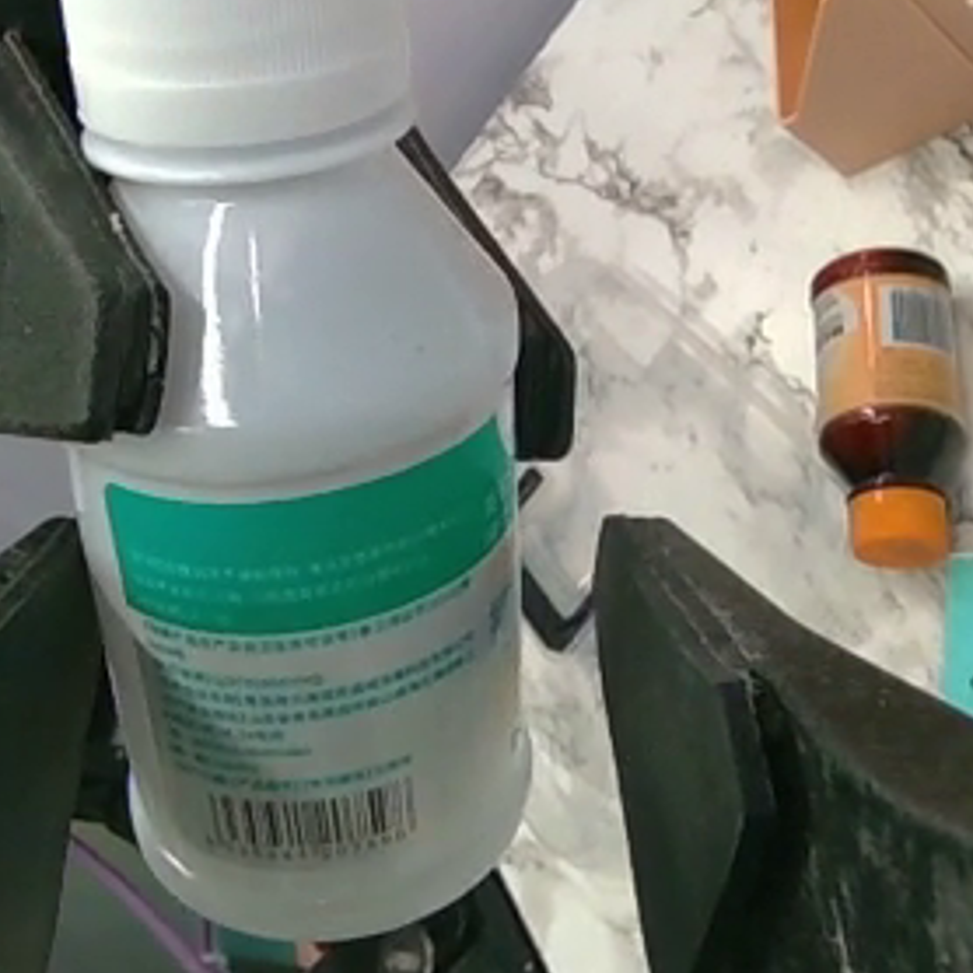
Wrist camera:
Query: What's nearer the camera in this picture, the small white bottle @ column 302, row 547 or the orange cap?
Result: the small white bottle
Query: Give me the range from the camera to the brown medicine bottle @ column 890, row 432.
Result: 42.0 centimeters
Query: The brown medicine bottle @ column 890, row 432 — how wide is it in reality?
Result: 4.2 centimeters
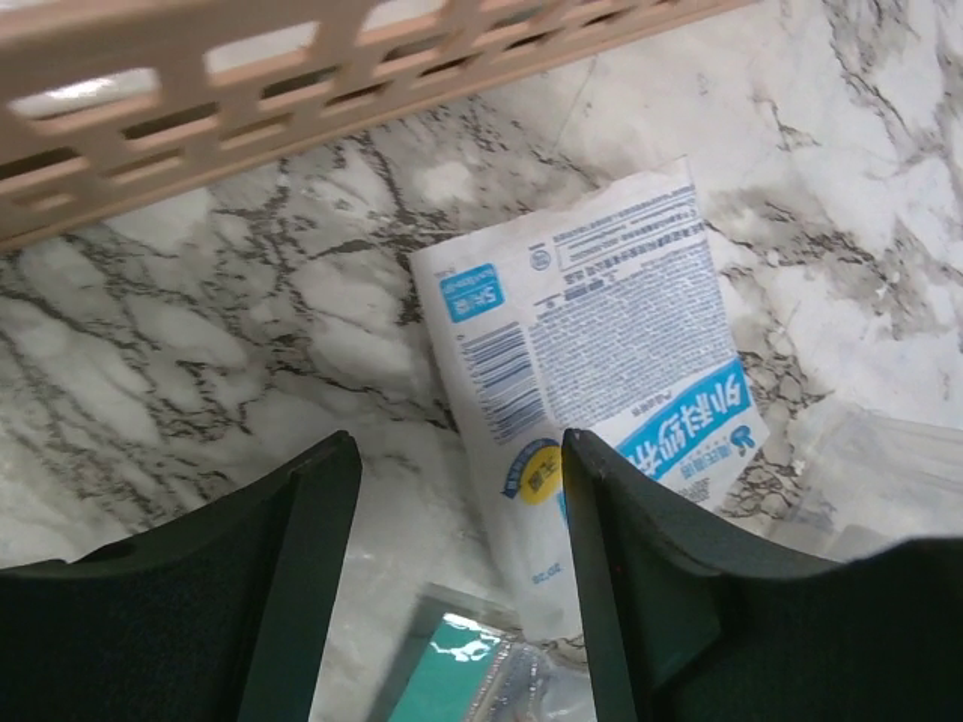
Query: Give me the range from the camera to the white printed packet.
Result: 16.9 centimeters
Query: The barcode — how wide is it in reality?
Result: 1.7 centimeters
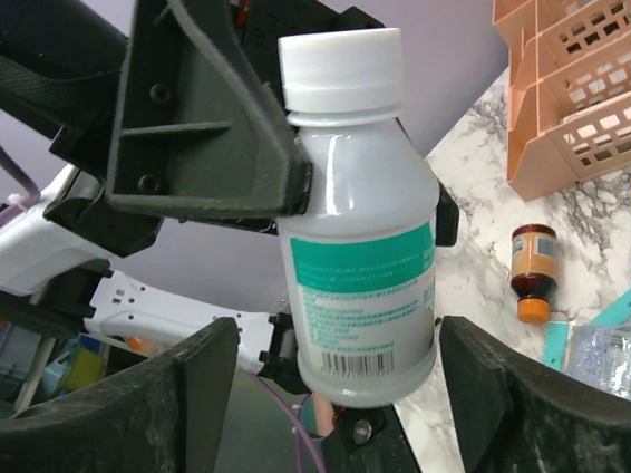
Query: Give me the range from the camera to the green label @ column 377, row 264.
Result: 10.4 centimeters
